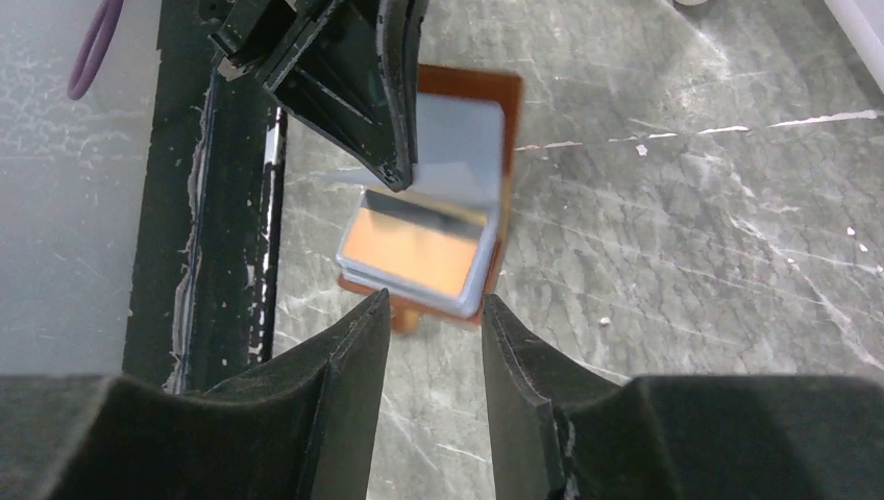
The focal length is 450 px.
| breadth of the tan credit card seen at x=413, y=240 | 51 mm |
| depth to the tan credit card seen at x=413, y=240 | 286 mm |
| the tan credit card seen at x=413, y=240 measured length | 83 mm |
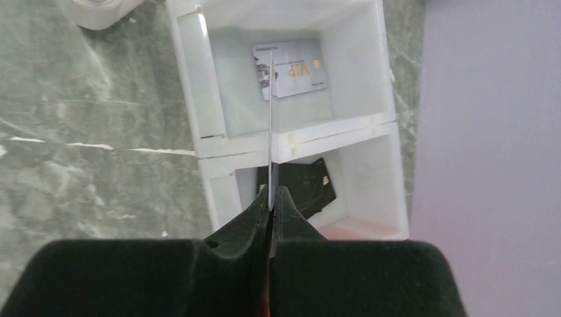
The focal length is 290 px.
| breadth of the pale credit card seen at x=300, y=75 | 54 mm |
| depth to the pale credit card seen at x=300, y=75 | 308 mm |
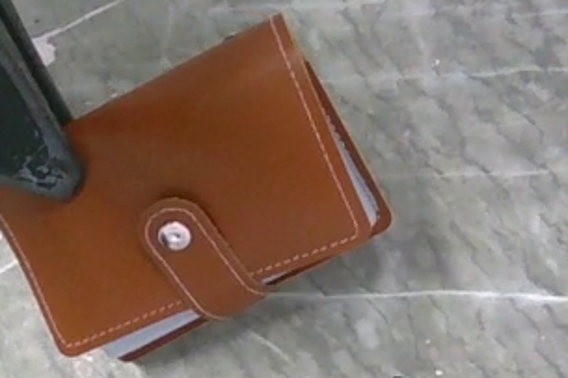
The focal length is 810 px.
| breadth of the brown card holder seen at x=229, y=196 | 72 mm |
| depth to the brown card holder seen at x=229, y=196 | 231 mm |
